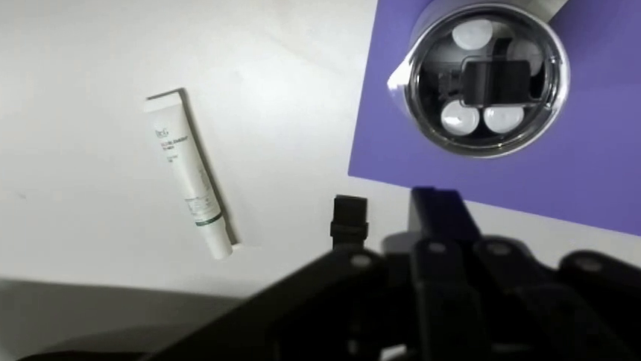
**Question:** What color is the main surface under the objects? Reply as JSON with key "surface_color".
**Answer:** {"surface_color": "white"}

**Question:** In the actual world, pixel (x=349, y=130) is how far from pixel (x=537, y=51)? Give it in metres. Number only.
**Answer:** 0.167

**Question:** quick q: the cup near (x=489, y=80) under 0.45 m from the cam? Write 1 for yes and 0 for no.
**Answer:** 1

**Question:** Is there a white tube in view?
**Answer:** Yes, on the left.

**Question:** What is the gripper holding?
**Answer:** Nothing that can be seen.

